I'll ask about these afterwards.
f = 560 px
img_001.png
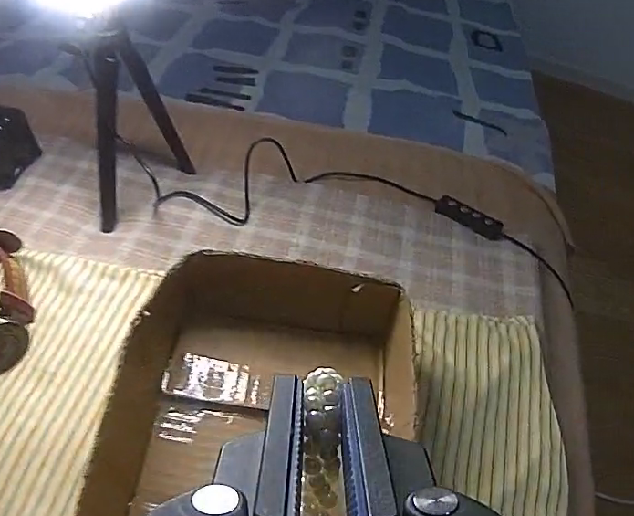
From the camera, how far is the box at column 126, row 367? about 33.1 centimeters
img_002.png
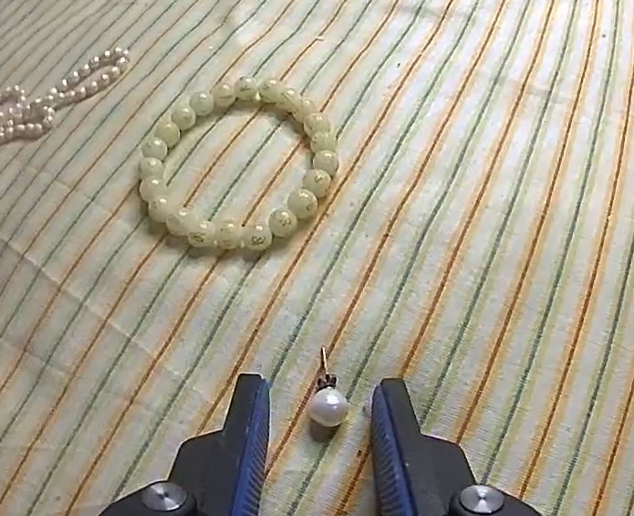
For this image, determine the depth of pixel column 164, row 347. about 13.7 centimeters
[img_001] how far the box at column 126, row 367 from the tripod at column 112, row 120 about 23.8 centimeters
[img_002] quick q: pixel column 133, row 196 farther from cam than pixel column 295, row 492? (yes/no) yes
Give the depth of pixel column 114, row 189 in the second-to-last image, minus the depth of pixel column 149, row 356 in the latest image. 35.5 centimeters
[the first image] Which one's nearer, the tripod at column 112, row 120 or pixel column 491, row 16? the tripod at column 112, row 120
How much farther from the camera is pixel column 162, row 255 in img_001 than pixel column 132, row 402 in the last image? 34.7 centimeters
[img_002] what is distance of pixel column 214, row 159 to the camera about 16.4 centimeters
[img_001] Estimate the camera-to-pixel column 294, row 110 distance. about 68.3 centimeters
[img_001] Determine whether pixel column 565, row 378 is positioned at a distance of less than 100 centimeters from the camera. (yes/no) yes
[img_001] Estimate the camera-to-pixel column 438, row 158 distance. about 62.2 centimeters
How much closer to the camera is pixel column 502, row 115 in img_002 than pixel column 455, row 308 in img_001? 29.9 centimeters
